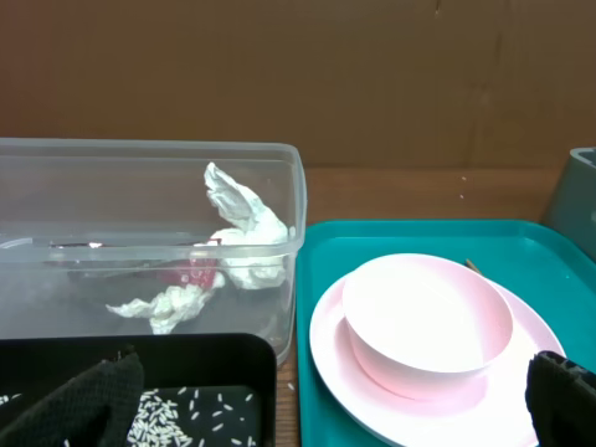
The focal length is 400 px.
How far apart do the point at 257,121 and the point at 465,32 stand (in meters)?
0.313

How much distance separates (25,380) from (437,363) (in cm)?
28.0

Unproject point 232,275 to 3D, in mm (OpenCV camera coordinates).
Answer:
(-44, 35, 282)

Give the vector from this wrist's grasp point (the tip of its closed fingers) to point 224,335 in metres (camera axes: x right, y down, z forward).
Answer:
(-0.055, 0.038, 0.171)

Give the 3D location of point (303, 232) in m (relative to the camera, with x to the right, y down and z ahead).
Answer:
(0.004, 0.006, 0.263)

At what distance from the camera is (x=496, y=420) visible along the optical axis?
0.799ft

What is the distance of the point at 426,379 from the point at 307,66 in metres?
0.447

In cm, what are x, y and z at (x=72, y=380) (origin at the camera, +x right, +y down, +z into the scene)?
(-4.0, 2.8, 7.6)

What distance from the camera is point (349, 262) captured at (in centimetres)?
40.5

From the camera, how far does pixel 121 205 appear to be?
16.80 inches

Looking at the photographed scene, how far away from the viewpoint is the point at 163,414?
26.4cm

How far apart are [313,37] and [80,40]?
29.8cm

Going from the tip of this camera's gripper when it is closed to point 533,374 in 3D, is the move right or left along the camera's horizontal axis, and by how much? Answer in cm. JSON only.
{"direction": "right", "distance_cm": 4.6}

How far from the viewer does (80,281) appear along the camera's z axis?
0.290 m

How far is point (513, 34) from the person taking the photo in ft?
1.743

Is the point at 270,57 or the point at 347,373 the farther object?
the point at 270,57

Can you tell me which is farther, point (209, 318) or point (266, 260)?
point (209, 318)

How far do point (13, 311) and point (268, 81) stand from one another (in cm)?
40.1

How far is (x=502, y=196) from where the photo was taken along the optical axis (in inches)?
21.55

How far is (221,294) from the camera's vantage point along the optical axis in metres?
0.301

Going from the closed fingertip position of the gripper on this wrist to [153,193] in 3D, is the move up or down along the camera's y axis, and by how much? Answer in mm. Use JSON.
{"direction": "up", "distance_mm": 65}

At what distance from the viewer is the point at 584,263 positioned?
387mm

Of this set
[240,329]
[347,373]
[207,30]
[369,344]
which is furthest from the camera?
[207,30]

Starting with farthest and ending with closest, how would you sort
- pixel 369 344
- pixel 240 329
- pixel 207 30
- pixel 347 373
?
pixel 207 30 → pixel 240 329 → pixel 347 373 → pixel 369 344

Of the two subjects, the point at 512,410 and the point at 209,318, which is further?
the point at 209,318

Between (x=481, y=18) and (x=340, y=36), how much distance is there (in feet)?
0.632

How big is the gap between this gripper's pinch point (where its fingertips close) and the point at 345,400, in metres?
0.173
